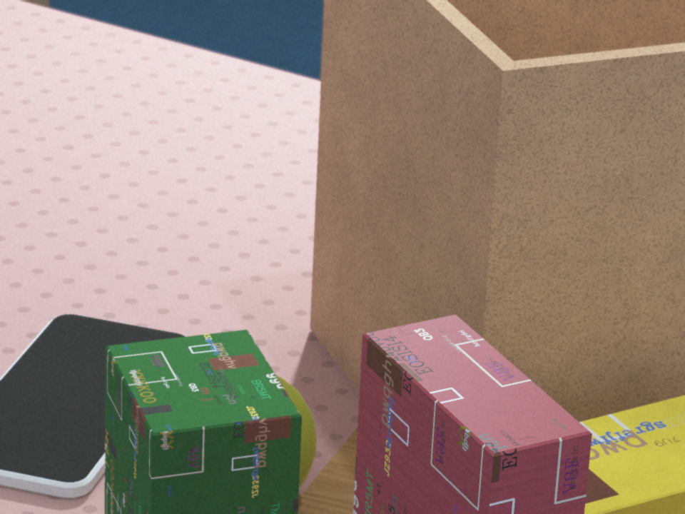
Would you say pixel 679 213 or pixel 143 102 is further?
pixel 143 102

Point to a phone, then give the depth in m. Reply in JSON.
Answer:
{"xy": [61, 405], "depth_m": 1.252}

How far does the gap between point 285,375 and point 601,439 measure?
23.7 centimetres

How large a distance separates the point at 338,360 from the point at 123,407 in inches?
10.91

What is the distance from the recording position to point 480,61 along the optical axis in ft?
3.616

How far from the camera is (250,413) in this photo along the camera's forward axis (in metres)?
1.023

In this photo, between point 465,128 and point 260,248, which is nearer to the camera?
point 465,128

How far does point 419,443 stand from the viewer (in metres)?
0.906

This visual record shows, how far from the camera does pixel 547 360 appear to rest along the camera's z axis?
1154mm

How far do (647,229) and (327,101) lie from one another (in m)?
0.203

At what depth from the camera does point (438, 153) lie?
115.7 centimetres

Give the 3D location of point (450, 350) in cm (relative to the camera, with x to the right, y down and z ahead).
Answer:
(3.7, 3.2, 92.2)

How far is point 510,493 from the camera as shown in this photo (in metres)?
0.871

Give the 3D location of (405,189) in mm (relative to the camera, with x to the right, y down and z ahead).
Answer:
(28, -30, 1199)

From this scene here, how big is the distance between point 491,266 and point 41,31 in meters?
0.634

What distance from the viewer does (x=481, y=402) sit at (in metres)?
0.890

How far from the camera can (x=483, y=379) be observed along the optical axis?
90.5 cm

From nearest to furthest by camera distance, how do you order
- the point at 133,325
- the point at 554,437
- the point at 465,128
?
the point at 554,437 → the point at 465,128 → the point at 133,325
